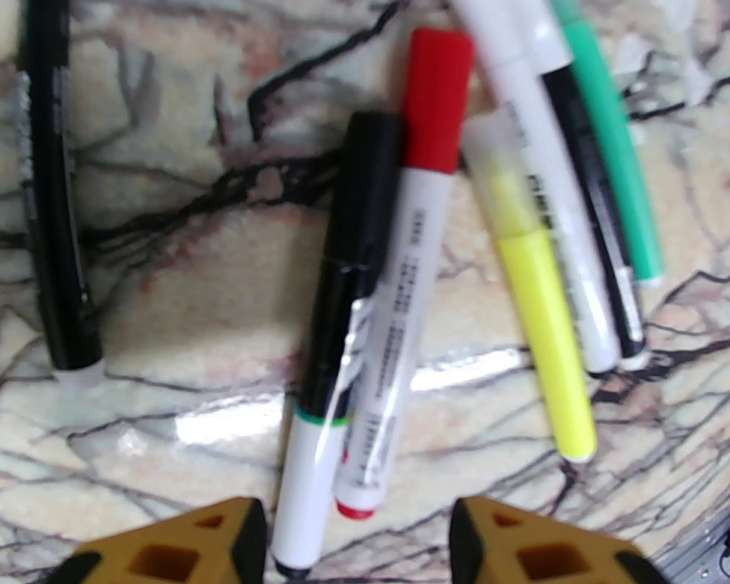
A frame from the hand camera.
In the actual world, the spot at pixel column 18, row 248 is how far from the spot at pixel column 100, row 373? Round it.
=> 4 cm.
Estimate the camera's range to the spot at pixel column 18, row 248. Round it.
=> 11 cm.
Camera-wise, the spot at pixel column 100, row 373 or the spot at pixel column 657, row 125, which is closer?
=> The spot at pixel column 100, row 373.
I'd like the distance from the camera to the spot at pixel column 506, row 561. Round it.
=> 7 cm.
